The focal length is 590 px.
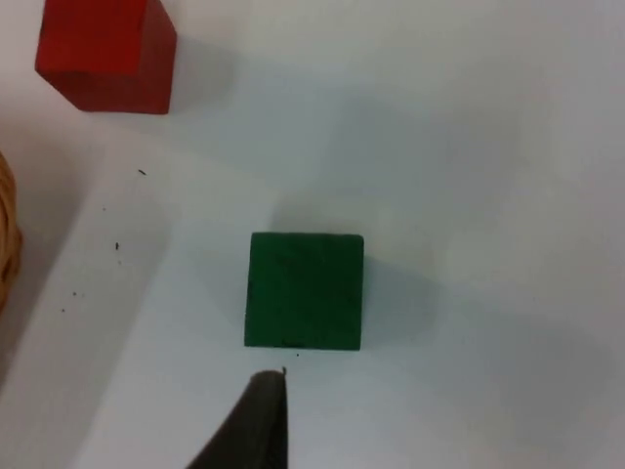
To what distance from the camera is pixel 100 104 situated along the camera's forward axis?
1.017 feet

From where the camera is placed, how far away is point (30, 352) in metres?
0.301

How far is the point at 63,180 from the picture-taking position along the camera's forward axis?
0.317 meters

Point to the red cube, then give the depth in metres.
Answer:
(105, 50), 0.274 metres

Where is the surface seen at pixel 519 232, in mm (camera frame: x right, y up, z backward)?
(103, 10, -298)

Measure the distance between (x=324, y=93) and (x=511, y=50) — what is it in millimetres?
100

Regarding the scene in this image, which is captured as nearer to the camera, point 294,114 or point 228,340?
point 228,340

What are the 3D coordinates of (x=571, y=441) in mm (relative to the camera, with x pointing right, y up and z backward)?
(120, -88, -278)

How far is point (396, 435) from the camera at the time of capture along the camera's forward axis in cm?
28.3

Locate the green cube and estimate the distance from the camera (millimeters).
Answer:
(304,290), 246 millimeters

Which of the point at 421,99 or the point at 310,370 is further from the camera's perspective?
the point at 421,99

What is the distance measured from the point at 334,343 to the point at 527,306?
0.350 feet

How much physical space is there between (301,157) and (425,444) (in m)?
0.155

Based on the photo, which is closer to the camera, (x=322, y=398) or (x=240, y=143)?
(x=322, y=398)

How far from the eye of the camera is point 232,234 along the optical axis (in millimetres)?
306

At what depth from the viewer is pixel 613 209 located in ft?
0.975

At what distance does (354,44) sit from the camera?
0.322 m

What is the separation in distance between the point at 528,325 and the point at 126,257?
8.01 inches

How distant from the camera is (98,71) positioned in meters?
0.273
